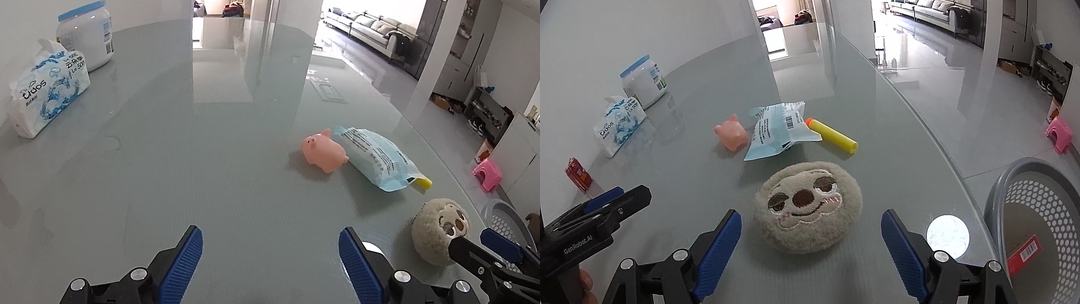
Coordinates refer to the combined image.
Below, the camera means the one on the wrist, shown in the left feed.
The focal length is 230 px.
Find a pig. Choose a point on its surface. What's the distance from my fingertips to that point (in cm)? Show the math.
Where the fingertips would meet: pixel (271, 230), depth ~ 13.1 cm
Pig: pixel (325, 154), depth ~ 22.3 cm
Ahead = object depth - fingertip depth = 22.3 - 13.1 = 9.2 cm
Right of the fingertips ~ 5.3 cm
Down from the fingertips ~ -5.1 cm
Straight-line distance = sqrt(ahead**2 + right**2 + down**2) = sqrt(9.2**2 + 5.3**2 + (-5.1)**2) = 11.8 cm
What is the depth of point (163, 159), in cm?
21.7
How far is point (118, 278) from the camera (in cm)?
12.8
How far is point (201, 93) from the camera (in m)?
0.319
